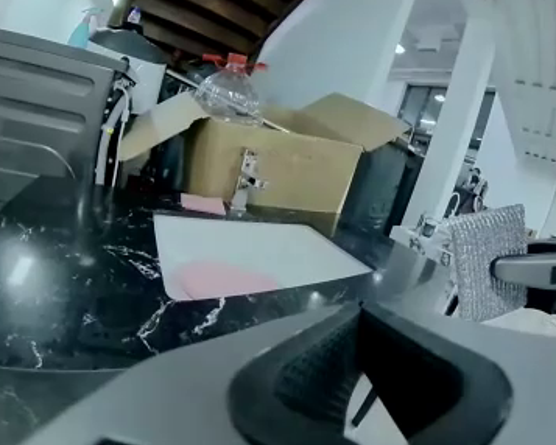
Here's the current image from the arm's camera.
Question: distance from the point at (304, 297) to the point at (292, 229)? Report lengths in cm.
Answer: 32.4 cm

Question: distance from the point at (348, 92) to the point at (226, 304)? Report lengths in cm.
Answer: 124.2 cm

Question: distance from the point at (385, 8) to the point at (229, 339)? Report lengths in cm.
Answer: 159.8 cm

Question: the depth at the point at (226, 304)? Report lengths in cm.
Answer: 32.1 cm

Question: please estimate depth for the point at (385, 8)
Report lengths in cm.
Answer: 90.4 cm

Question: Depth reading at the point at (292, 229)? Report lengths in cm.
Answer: 68.2 cm

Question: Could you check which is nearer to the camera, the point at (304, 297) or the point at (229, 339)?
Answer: The point at (229, 339)

